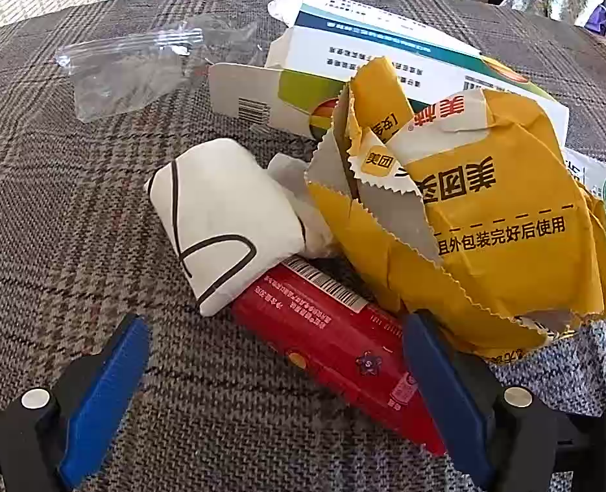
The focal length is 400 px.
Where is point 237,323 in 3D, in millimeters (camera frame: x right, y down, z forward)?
(-25, 30, 154)

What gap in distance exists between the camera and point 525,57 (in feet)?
0.98

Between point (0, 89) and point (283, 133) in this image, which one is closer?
point (283, 133)

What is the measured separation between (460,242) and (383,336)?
0.131ft

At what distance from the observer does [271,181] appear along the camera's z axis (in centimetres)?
14.5

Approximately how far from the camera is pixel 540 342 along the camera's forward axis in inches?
4.05

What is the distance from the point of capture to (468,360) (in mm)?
87

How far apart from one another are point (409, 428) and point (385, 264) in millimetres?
55

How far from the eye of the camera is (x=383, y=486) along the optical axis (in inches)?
4.79

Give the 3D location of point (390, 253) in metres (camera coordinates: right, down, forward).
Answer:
(0.027, 0.003, 0.121)

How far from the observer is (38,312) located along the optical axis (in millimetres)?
148

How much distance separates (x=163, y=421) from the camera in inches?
5.10

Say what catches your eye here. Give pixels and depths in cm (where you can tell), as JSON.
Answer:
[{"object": "clear plastic bag", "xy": [128, 68]}, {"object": "crumpled yellow bag", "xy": [472, 217], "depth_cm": 10.4}, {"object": "white paper wrap", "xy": [226, 217], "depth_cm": 13.8}, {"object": "white medicine box", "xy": [431, 79], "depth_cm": 14.6}, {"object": "red packet", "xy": [329, 334], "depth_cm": 12.6}]

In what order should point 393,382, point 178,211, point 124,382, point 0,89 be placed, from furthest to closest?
point 0,89 → point 178,211 → point 393,382 → point 124,382

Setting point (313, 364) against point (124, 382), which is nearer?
point (124, 382)

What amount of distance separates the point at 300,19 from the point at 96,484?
0.20 meters

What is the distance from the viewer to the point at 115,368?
0.273 feet

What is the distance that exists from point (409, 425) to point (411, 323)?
39mm
